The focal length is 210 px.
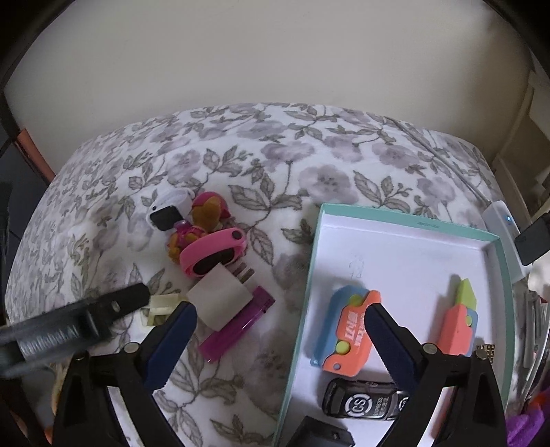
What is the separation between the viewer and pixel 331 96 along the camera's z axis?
0.318m

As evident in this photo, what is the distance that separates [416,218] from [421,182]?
3.83 inches

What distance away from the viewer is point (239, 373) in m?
0.148

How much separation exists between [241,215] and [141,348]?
0.571 feet

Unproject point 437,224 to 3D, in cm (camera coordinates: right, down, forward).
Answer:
(15.6, -1.8, 16.7)

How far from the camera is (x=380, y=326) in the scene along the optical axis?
0.285 feet

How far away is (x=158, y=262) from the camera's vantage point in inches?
8.00

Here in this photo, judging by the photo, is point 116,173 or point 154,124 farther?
point 154,124

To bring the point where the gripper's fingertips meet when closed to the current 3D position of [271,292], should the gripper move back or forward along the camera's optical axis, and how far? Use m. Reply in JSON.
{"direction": "forward", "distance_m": 0.051}

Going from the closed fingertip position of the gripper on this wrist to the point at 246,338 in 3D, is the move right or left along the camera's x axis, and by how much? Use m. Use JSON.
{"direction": "left", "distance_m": 0.028}

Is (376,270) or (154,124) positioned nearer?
(376,270)

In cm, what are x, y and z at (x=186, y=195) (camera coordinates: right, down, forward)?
(-10.4, -5.3, 21.9)

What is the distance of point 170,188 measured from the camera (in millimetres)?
255

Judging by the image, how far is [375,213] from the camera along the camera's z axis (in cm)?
17.9

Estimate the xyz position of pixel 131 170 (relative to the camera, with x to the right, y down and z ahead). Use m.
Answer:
(-0.263, -0.129, 0.296)

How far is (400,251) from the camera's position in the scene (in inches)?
7.13

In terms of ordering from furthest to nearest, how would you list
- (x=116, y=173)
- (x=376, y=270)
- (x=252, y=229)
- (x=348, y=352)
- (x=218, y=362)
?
(x=116, y=173) > (x=252, y=229) > (x=376, y=270) > (x=218, y=362) > (x=348, y=352)

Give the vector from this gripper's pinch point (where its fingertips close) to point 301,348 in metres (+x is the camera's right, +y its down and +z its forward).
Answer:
(0.017, 0.046, 0.021)

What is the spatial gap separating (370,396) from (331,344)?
0.164 ft

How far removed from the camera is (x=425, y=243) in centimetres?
18.1

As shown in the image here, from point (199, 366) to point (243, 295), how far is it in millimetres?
79

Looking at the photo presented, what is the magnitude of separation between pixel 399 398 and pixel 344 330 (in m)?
0.073

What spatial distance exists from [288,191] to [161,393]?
0.249 m

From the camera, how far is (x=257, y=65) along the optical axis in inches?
11.41

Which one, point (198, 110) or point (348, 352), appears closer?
point (348, 352)

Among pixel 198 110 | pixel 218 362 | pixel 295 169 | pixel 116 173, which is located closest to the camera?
pixel 218 362

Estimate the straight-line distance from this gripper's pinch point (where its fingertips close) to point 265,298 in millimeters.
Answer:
42
